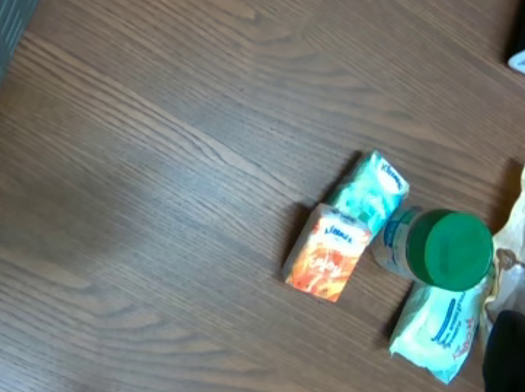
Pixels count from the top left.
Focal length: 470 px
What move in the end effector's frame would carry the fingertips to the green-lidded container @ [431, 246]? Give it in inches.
7.2 in right, 5.7 in down and 9.5 in forward.
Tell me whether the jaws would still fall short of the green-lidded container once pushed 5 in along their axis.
Yes.
